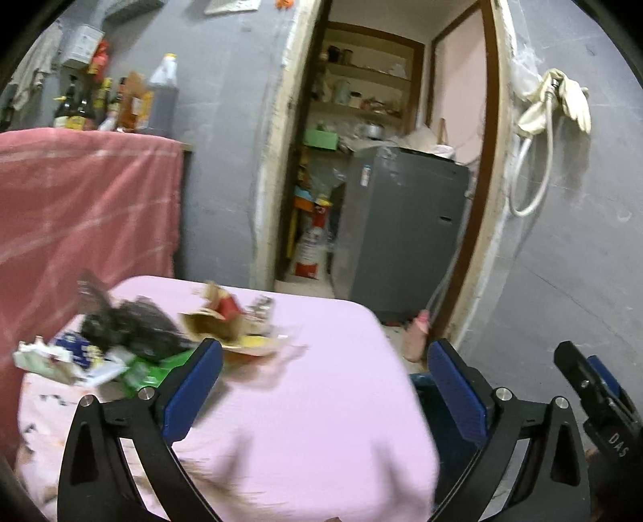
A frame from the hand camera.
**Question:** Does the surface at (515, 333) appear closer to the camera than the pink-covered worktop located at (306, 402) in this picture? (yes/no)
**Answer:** No

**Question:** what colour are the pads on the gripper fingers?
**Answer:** The pads are dark blue.

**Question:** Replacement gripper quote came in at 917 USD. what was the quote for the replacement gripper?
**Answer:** 917 USD

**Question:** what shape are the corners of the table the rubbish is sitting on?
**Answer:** rounded

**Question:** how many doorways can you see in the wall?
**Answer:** There is one doorway.

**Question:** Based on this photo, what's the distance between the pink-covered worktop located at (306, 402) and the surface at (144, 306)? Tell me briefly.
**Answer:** Close to 181 millimeters.

